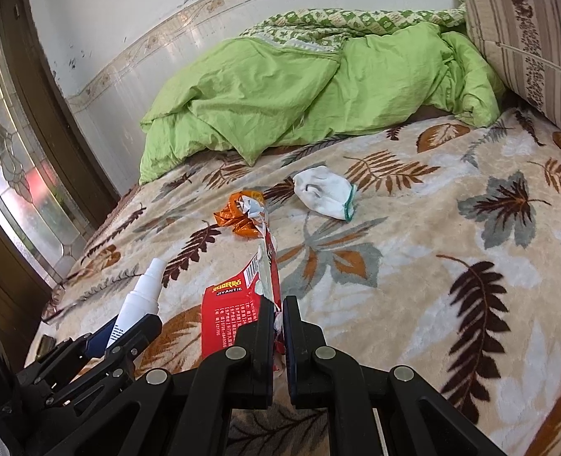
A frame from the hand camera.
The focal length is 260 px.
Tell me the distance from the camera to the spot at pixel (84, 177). around 89.7 centimeters
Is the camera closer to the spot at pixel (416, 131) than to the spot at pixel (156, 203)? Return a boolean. true
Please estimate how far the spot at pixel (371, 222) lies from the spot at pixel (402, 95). around 37.3 centimeters
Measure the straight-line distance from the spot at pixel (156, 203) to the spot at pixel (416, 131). around 63.9 centimeters
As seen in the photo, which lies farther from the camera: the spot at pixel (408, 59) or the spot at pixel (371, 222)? the spot at pixel (408, 59)
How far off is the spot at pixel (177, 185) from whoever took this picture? around 63.3 centimeters
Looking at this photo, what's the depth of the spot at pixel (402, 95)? around 46.8 centimeters
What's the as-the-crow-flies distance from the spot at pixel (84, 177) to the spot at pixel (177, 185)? around 68.9 centimeters
